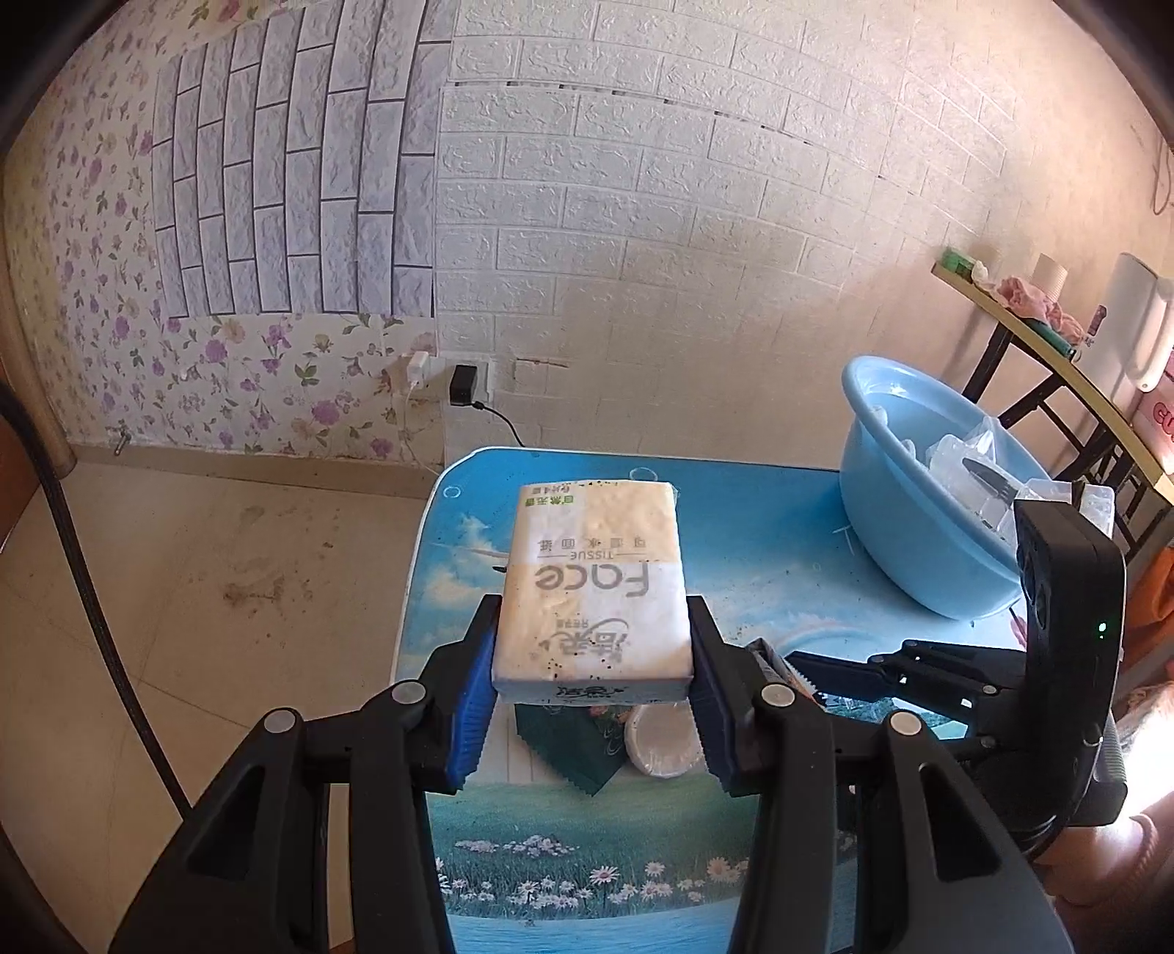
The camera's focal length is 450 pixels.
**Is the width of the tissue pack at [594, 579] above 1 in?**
Yes

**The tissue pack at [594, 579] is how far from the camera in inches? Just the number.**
4.2

